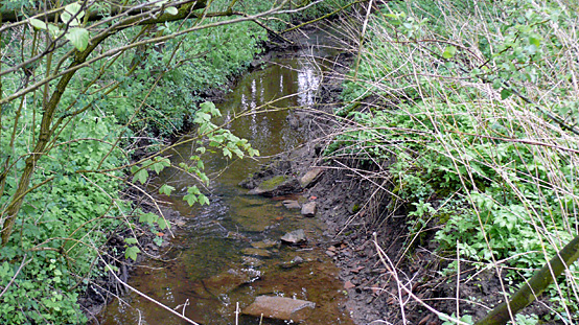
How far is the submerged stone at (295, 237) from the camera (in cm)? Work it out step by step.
Edge pixels: (281, 241), (306, 235)
Real size ≈ 27.9 cm
Apparent size = √((306 - 281)² + (241 - 235)²) = 26 px
Focal length ≈ 500 px
Depth = focal length · real size / apparent size = 500 · 27.9 / 26 = 536.5 cm
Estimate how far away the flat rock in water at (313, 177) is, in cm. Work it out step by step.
Edge pixels: (322, 167), (302, 187)
Real size ≈ 38.7 cm
Apparent size = √((322 - 302)² + (187 - 167)²) = 28 px
Depth = focal length · real size / apparent size = 500 · 38.7 / 28 = 691.1 cm
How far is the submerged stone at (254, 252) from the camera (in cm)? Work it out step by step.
Edge pixels: (242, 250), (271, 253)
Real size ≈ 30.7 cm
Apparent size = √((271 - 242)² + (253 - 250)²) = 29 px
Depth = focal length · real size / apparent size = 500 · 30.7 / 29 = 529.3 cm
